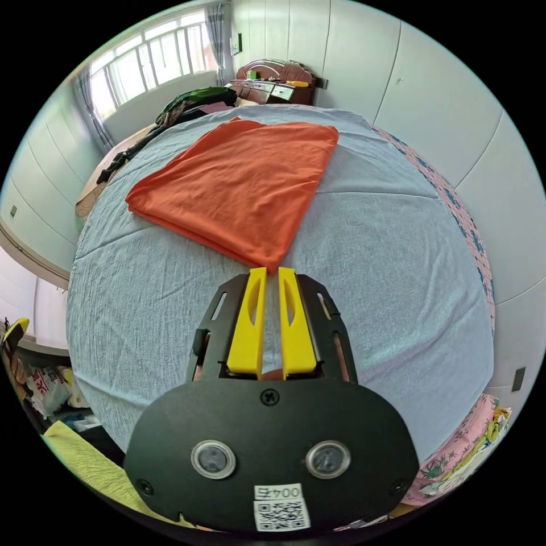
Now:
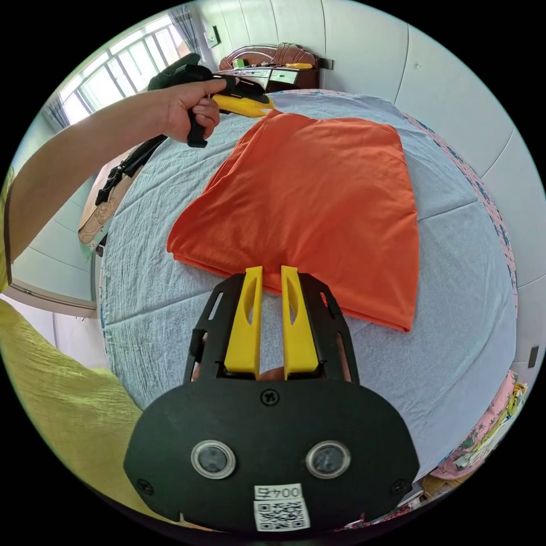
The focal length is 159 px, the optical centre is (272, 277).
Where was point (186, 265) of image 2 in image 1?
[135, 215]
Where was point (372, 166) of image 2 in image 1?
[289, 153]
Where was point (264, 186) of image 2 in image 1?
[195, 167]
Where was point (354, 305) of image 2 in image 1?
[216, 238]
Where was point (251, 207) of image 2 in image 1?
[180, 179]
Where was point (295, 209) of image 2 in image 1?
[205, 180]
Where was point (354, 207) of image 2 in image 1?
[249, 178]
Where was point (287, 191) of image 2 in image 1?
[207, 170]
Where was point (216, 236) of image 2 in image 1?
[154, 195]
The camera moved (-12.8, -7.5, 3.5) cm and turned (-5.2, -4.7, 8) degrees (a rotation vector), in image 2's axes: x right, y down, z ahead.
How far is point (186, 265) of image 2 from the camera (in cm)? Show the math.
In image 1: (135, 215)
Lens distortion: too large to triangulate
Depth by eye ≈ 17.3 cm
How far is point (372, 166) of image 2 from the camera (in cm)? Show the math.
In image 1: (289, 153)
Lens distortion: too large to triangulate
Depth by eye ≈ 16.6 cm
